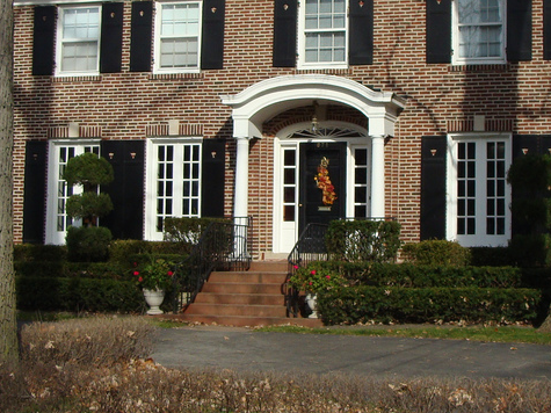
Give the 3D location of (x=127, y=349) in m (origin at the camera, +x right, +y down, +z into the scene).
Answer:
(-1.37, 1.32, 9.54)

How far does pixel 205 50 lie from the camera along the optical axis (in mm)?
20023

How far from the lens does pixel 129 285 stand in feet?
52.0

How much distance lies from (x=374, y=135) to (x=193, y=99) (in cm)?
413

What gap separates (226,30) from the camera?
1997 centimetres

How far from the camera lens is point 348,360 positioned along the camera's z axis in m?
11.1

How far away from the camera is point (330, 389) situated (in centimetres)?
710

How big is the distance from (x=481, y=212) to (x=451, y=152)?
1231 millimetres

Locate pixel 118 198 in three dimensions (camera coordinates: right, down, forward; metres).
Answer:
(-3.12, -0.16, 20.37)

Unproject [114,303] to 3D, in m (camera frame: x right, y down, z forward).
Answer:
(-2.50, 1.49, 15.96)

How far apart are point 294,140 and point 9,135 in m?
11.5

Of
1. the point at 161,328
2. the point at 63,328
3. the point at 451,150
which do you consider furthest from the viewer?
the point at 451,150

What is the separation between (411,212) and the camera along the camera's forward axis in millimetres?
18696

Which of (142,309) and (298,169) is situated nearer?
(142,309)

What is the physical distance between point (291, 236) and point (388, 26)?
4.43 m

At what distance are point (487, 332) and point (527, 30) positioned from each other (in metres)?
7.28

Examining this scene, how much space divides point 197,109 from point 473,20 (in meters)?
5.63

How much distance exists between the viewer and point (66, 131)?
2081 centimetres

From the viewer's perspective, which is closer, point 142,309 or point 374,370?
point 374,370

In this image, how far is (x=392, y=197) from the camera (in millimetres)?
18907

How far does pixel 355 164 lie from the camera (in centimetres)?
1964

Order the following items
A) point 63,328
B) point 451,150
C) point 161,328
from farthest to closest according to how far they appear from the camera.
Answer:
point 451,150 → point 161,328 → point 63,328
